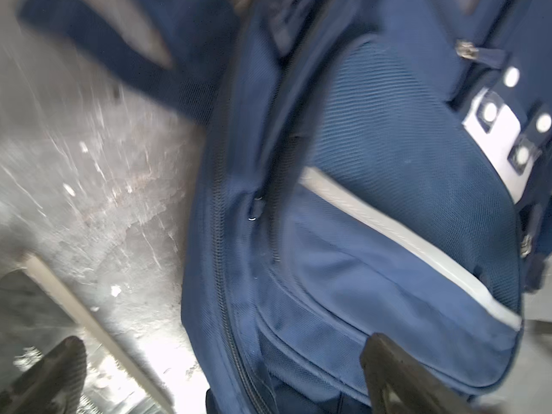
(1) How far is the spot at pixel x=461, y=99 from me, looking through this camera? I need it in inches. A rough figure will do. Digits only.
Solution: 10
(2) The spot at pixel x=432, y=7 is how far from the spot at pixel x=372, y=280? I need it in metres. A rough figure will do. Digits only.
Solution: 0.19
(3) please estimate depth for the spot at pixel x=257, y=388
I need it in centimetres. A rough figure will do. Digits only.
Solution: 15
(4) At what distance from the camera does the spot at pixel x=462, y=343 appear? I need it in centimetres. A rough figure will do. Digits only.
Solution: 24
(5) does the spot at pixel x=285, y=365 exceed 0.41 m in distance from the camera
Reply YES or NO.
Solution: NO
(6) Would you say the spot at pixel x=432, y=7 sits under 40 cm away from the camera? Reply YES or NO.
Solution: YES
